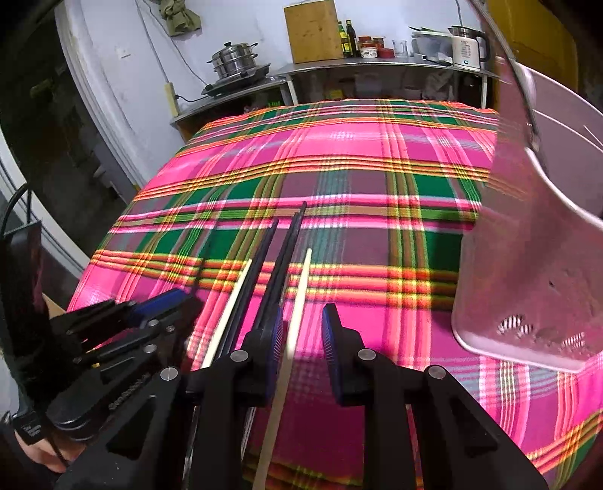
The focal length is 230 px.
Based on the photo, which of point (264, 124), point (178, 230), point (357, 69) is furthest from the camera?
point (357, 69)

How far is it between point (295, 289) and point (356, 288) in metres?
0.042

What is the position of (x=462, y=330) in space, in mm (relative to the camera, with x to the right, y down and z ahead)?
(96, 46, 107)

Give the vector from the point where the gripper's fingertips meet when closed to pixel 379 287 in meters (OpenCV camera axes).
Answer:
(0.051, -0.014, 0.016)

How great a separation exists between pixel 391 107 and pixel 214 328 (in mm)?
432

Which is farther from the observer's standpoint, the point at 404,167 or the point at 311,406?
the point at 404,167

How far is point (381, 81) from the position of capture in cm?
103.3

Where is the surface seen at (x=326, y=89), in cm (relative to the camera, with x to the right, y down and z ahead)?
(16.1, -98.2, 113.3)

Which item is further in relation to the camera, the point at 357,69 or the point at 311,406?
the point at 357,69

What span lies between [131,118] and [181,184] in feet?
3.364

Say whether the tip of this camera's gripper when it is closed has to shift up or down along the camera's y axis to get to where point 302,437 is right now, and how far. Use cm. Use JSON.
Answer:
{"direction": "down", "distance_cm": 6.5}

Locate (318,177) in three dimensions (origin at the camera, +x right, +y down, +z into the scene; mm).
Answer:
(19, -78, 230)

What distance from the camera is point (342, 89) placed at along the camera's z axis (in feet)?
3.686

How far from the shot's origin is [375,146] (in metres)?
0.247

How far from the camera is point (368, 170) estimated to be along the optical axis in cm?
21.9

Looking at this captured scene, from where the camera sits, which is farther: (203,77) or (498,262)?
(203,77)

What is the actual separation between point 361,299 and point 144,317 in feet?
0.482

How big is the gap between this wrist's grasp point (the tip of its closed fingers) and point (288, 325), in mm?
21

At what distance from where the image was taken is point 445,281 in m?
0.135

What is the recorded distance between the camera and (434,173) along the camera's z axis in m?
0.200

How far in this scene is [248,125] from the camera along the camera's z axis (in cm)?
43.0

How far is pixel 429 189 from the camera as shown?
187 mm

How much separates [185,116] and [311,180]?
1.268 metres

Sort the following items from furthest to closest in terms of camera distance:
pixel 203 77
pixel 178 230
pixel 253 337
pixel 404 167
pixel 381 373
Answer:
pixel 203 77 → pixel 178 230 → pixel 404 167 → pixel 253 337 → pixel 381 373

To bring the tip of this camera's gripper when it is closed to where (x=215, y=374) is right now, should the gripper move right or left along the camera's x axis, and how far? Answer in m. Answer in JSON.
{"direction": "left", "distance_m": 0.029}

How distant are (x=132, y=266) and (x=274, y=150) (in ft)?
0.786

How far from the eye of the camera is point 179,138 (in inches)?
45.56
